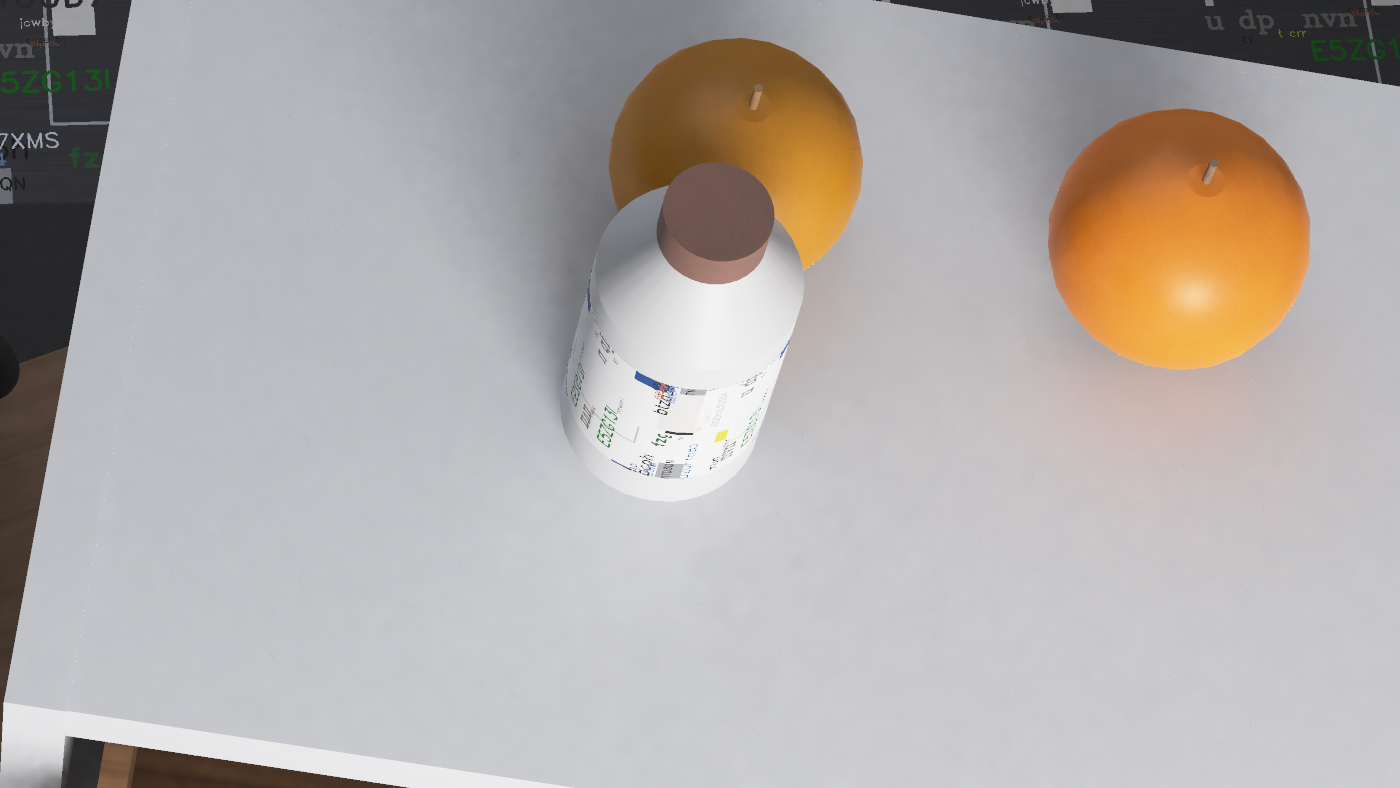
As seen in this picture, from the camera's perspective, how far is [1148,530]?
58.49 inches

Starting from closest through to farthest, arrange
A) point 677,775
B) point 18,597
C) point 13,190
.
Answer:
1. point 677,775
2. point 18,597
3. point 13,190

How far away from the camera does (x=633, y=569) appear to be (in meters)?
1.457

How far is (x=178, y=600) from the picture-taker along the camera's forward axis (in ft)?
4.704

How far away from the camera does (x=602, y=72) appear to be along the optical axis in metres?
1.529

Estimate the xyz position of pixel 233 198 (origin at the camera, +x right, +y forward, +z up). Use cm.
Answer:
(-13.4, 149.3, 5.6)

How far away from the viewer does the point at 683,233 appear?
54.03 inches

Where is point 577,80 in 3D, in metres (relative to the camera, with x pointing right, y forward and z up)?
(-0.036, 1.527, 0.092)

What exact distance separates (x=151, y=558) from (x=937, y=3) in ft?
5.079

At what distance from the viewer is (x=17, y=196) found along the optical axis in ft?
9.184

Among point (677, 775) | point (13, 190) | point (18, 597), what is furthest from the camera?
point (13, 190)

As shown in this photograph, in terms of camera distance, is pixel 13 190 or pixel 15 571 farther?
pixel 13 190

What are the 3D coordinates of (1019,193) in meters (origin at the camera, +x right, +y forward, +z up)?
(0.094, 1.530, 0.059)

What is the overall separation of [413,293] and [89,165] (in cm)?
135.3

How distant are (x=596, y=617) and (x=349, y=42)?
0.640 feet

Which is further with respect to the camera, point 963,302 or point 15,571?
point 15,571

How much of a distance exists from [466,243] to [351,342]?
0.047 metres

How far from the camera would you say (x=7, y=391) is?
1928mm

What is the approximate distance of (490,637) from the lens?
1442 mm

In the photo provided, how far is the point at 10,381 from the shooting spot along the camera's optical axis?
6.300ft

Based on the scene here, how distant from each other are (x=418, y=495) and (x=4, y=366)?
487 mm

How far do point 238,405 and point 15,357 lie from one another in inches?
18.33
